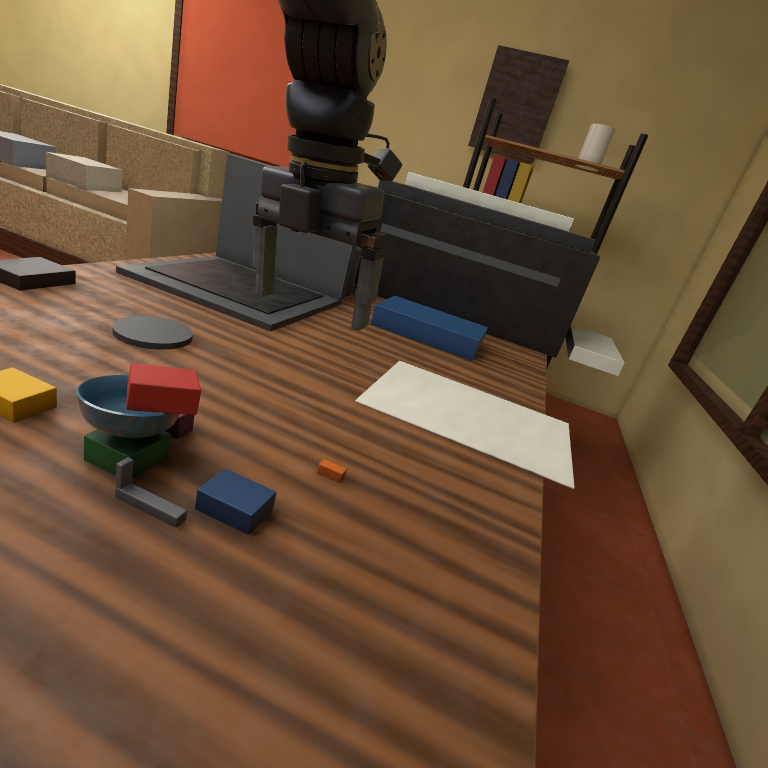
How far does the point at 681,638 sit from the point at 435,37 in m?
3.50

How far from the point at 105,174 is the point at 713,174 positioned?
3.83 meters

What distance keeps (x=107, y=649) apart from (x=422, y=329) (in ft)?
3.37

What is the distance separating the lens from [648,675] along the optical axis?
141.9cm

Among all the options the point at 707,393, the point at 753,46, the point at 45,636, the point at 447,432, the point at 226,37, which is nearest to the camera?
the point at 45,636

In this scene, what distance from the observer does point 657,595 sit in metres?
1.76

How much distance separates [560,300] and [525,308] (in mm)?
106

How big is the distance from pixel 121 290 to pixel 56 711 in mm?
930

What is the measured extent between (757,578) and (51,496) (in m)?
1.79

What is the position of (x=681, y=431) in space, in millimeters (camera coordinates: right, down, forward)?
(1450, 231, 2298)

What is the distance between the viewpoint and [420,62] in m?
3.12

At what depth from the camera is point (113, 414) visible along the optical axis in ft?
1.58

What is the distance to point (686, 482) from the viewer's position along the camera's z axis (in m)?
2.06

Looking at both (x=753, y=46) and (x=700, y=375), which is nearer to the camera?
(x=700, y=375)

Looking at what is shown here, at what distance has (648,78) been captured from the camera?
2774 mm

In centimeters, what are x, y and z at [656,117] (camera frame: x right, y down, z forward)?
(162.8, -159.2, 281.8)

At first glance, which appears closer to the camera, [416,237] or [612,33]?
[416,237]

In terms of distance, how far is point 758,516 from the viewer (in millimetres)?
1511

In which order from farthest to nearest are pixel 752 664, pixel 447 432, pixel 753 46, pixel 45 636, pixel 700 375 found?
pixel 753 46 > pixel 700 375 > pixel 752 664 > pixel 447 432 > pixel 45 636

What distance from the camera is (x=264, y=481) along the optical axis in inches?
23.20

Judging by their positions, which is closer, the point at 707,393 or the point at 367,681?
the point at 367,681

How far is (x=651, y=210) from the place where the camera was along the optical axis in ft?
9.73

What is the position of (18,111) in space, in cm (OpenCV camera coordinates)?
(-276.8, -206.3, 357.1)
